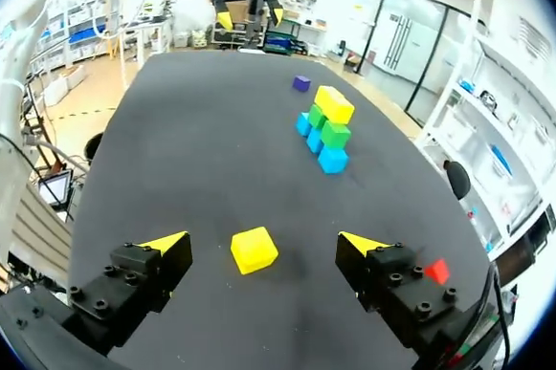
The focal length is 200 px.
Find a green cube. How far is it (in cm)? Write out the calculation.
Position in the image: (336, 135)
Opposite edges: (321, 132), (347, 139)
Apparent size = √((347 − 321)² + (139 − 132)²) = 27 px
Physical size ≈ 3.8 cm
Depth = focal length × physical size / apparent size = 200 × 3.8 / 27 = 28.1 cm
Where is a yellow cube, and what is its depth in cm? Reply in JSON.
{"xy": [338, 109], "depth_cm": 25.8}
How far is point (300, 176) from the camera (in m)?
0.268
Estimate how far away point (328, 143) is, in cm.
27.2
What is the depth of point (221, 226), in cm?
19.4
